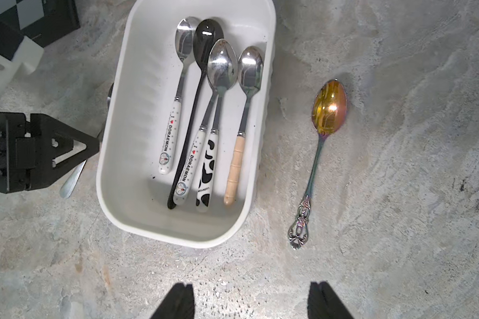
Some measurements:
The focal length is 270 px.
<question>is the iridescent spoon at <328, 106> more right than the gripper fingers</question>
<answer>Yep.</answer>
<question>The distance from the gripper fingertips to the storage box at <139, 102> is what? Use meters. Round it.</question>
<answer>Approximately 0.27 meters.</answer>
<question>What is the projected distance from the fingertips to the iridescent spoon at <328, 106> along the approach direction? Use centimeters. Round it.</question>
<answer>Approximately 19 centimeters.</answer>
